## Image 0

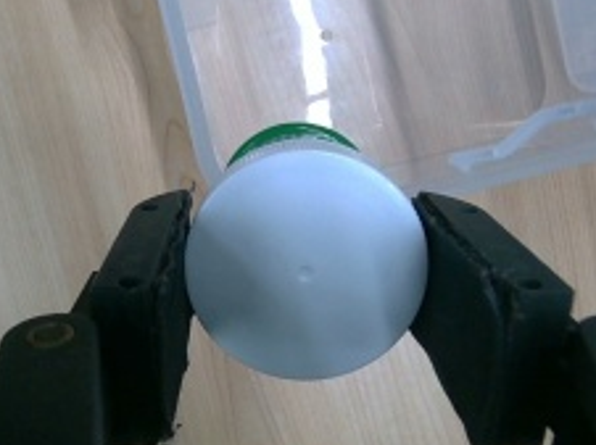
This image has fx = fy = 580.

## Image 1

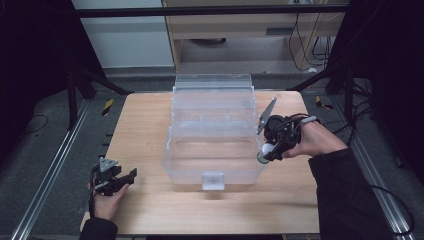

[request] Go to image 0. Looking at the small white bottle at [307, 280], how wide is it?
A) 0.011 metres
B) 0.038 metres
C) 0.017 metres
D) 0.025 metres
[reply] B
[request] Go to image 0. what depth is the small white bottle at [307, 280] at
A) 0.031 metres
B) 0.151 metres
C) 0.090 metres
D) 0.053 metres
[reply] C
